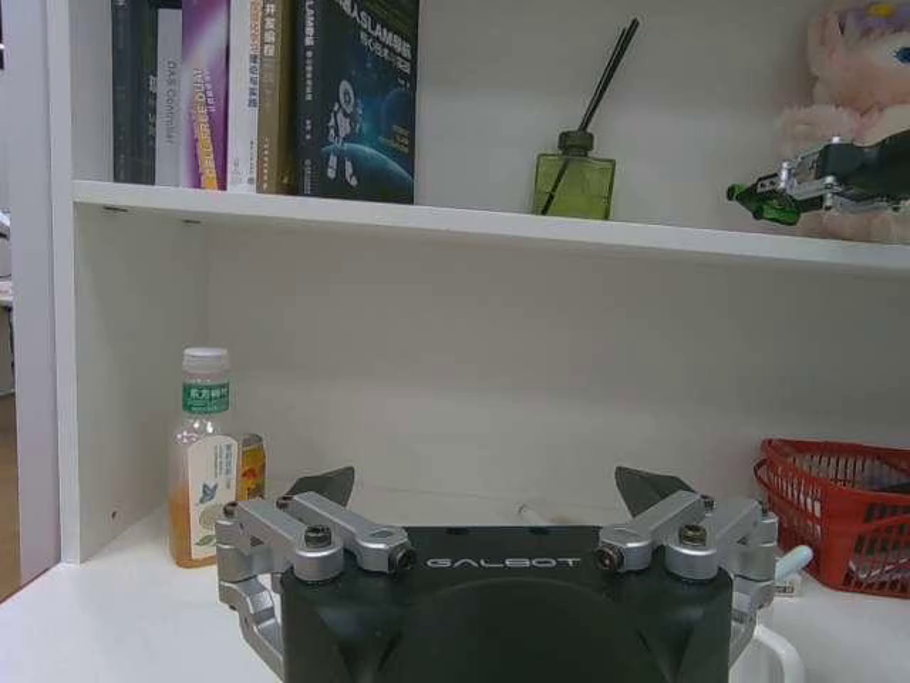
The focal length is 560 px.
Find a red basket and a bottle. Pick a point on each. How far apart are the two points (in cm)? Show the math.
Red basket: pixel (832, 501), depth ≈ 55.4 cm
Bottle: pixel (204, 451), depth ≈ 50.5 cm
Gap across the image ≈ 60.7 cm
Depth gap = 55.4 − 50.5 = 4.9 cm
Total distance = √(gap across the image² + depth gap²) = √(60.7² + 4.9²) = 60.9 cm
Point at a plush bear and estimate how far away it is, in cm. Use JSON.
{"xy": [860, 39], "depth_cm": 57.6}
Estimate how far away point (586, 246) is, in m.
0.511
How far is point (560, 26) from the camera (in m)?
0.648
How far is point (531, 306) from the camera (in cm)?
69.7
